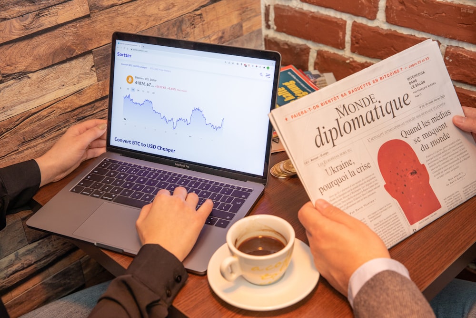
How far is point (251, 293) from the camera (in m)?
0.657
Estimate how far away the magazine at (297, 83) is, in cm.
117.2
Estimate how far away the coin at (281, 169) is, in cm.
94.0
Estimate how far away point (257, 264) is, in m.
0.662
